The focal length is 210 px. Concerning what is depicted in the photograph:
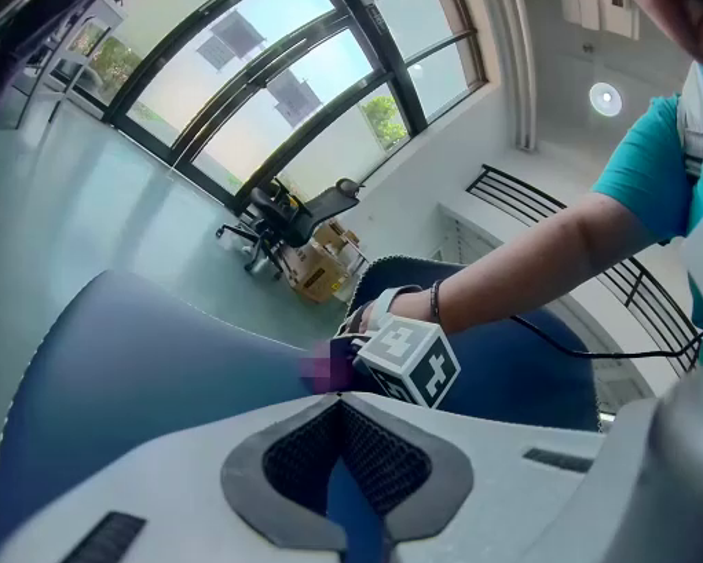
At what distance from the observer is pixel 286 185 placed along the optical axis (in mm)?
2296

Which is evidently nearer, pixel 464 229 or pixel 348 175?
pixel 348 175

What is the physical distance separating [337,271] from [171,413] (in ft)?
6.589

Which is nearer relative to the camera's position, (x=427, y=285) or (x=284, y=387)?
(x=284, y=387)

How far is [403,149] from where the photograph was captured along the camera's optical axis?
2.646 meters

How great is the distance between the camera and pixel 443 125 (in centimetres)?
250.6

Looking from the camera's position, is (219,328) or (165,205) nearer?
(219,328)

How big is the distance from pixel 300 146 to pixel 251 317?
1.944 m

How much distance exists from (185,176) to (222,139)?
528 mm

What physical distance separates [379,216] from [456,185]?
5.425 feet

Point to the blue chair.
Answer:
(143, 368)

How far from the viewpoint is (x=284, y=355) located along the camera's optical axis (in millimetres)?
320

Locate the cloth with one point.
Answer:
(330,368)

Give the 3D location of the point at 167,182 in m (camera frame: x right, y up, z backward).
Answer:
(-1.510, 0.853, -1.280)

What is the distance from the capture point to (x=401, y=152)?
2646 millimetres

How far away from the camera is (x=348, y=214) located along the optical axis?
2.690 m

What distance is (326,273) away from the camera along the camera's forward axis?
81.01 inches

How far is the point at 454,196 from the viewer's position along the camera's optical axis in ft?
10.773

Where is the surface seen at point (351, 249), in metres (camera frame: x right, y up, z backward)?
(0.002, 0.375, -2.441)
